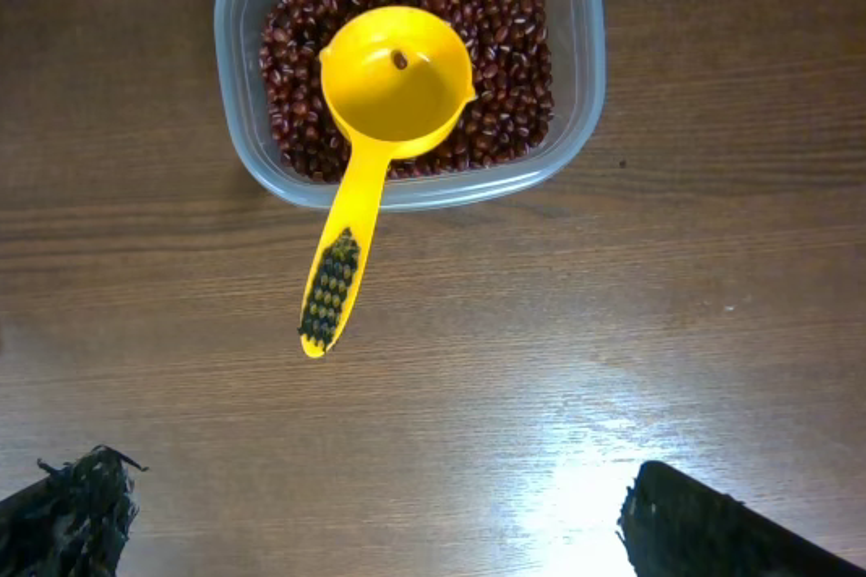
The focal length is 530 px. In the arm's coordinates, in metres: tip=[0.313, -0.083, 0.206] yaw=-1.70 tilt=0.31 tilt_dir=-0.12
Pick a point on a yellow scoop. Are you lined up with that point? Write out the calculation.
Yellow scoop: at (396, 59)
Where the gripper would land: (386, 306)
Error right in the image ≈ 0.004 m
Error up in the image ≈ 0.126 m
Image right, in the arm's axes = (cos(yaw), sin(yaw)) = (cos(-1.70), sin(-1.70)) = (-0.129, -0.992)
Image up, in the arm's axes = (-sin(yaw), cos(yaw)) = (0.992, -0.129)
Move = error right × image right + error up × image up = 0.004 × (-0.129, -0.992) + 0.126 × (0.992, -0.129) = (0.124, -0.020) m
Goal = tip + move = (0.313, -0.083) + (0.124, -0.020) = (0.437, -0.103) m
Length of the move = √(0.124² + (-0.020)²) = 0.126 m
Lined up (within 0.02 m)? 0.126 ≥ 0.02, so no
